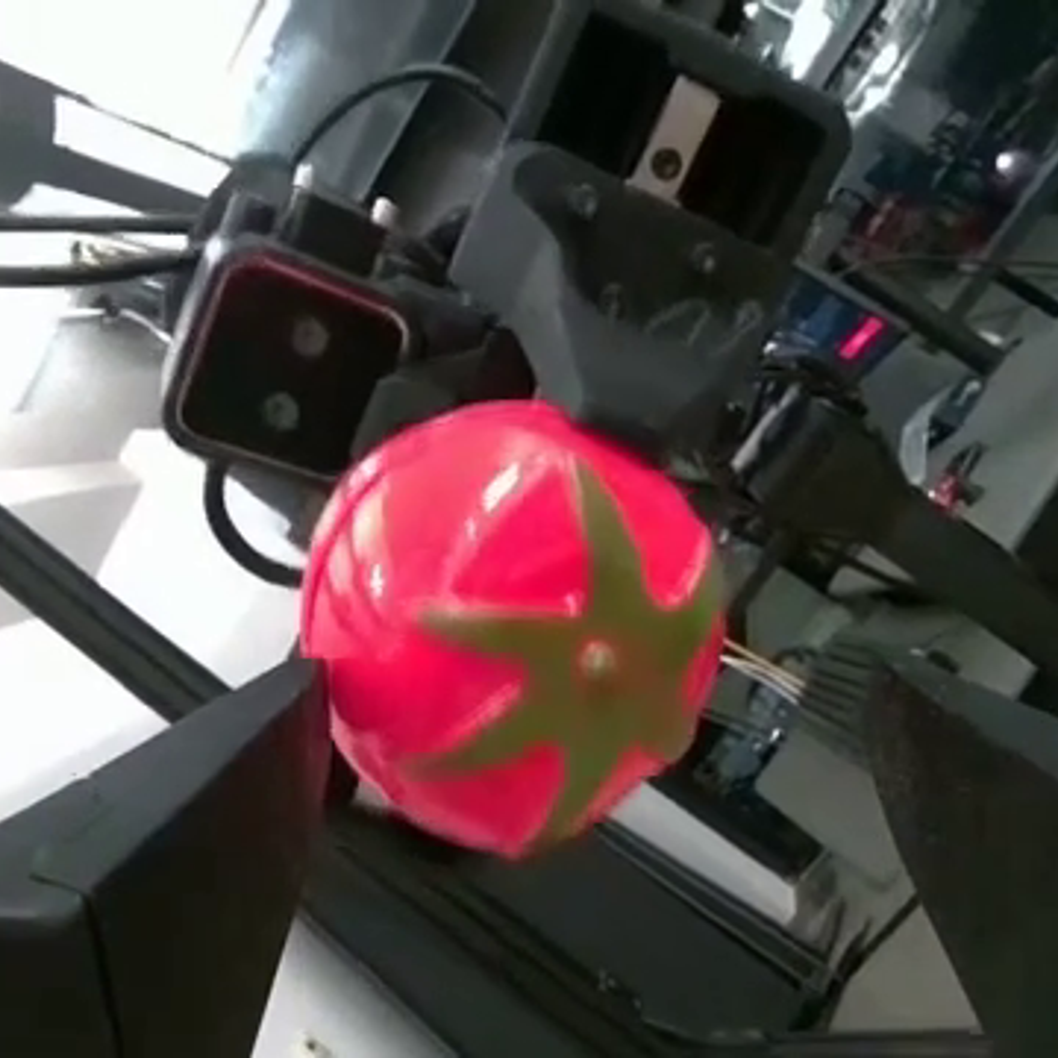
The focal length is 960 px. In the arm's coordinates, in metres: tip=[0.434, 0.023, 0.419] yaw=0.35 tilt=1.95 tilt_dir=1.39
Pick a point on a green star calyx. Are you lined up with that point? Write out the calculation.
Green star calyx: pixel (571, 653)
Going straight down, the gripper lands at: (616, 697)
Offset right in the picture ≈ -0.001 m
Offset up in the picture ≈ -0.008 m (measured in the arm's xy plane; from this camera angle, the point appears above the landing spot)
Picture right, in the arm's axes = (cos(yaw), sin(yaw)) = (cos(0.35), sin(0.35)) = (0.939, 0.343)
Picture up, in the arm's axes = (-sin(yaw), cos(yaw)) = (-0.343, 0.939)
Move = offset right · picture right + offset up · picture up = -0.001 · (0.939, 0.343) + (-0.008) · (-0.343, 0.939) = (0.002, -0.008) m
Goal = tip + move = (0.434, 0.023) + (0.002, -0.008) = (0.436, 0.015) m
Distance to move = √(0.002² + (-0.008)²) = 0.008 m
Lined up (within 0.02 m)? 0.008 < 0.02, so yes
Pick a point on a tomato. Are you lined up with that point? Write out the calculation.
Tomato: pixel (506, 624)
Going straight down, the gripper lands at: (616, 697)
Offset right in the picture ≈ -0.003 m
Offset up in the picture ≈ -0.011 m (measured in the arm's xy plane; from this camera angle, the point appears above the landing spot)
Picture right, in the arm's axes = (cos(yaw), sin(yaw)) = (cos(0.35), sin(0.35)) = (0.939, 0.343)
Picture up, in the arm's axes = (-sin(yaw), cos(yaw)) = (-0.343, 0.939)
Move = offset right · picture right + offset up · picture up = -0.003 · (0.939, 0.343) + (-0.011) · (-0.343, 0.939) = (0.001, -0.011) m
Goal = tip + move = (0.434, 0.023) + (0.001, -0.011) = (0.435, 0.012) m
Distance to move = √(0.001² + (-0.011)²) = 0.011 m
Lined up (within 0.02 m)? 0.011 < 0.02, so yes
